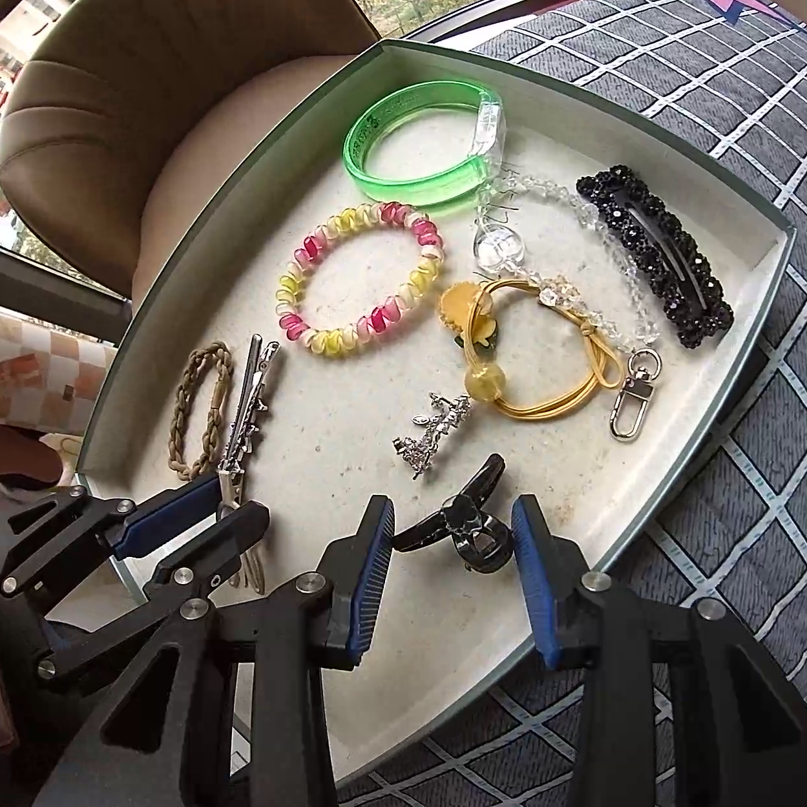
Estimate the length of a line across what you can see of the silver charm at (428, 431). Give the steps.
Real size ≈ 2.9 cm
Edges: (405, 461), (456, 397)
Size in the image = √((456 - 405)² + (461 - 397)²) = 82 px
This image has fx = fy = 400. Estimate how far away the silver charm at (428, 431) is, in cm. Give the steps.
Depth = focal length × real size / size in the image = 400 × 2.9 / 82 = 14.1 cm
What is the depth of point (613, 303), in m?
0.132
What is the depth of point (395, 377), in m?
0.145
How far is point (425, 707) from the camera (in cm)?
12.7
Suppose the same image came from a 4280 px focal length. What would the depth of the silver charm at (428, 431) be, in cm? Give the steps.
Depth = focal length × real size / size in the image = 4280 × 2.9 / 82 = 151.4 cm
